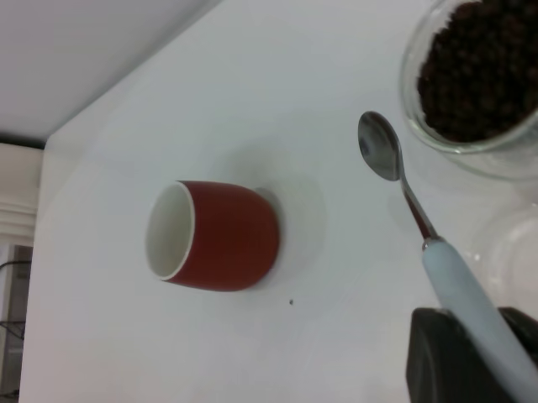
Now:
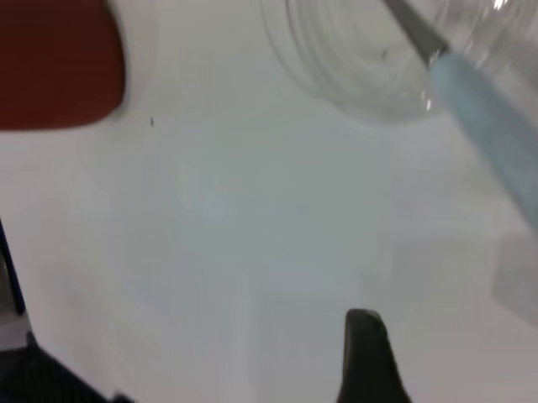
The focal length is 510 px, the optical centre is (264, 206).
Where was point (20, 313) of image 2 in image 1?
out of view
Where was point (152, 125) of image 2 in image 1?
[290, 304]
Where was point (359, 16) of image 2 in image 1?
[510, 290]
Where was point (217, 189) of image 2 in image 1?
[347, 369]
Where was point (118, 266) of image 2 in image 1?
out of view
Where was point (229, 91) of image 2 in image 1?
[382, 303]
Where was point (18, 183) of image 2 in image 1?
[77, 313]
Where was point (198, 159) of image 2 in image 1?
[333, 342]
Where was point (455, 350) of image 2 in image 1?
out of view
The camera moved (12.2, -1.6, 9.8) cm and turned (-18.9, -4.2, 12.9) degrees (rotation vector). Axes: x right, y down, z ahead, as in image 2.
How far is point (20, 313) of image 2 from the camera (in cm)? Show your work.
Match in image 1: out of view, so can't triangulate
Depth by eye ≈ 132.3 cm
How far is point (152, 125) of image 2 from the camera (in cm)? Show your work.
Match in image 1: (290, 304)
Lens distortion: small
With the camera's turn undone = (290, 304) rotated by (18.9, 4.2, -12.9) degrees = (330, 123)
Parallax in x = 330 - 152 = 178 px
Pixels from centre = 330 - 264 = 66 px
Depth = (focal length · move right - pixels from centre · move ahead) / parallax = (510 · 12.2 - 66 · 9.8) / 178 = (6222 - 646.8) / 178 = 5575.2 / 178 = 31.3 cm
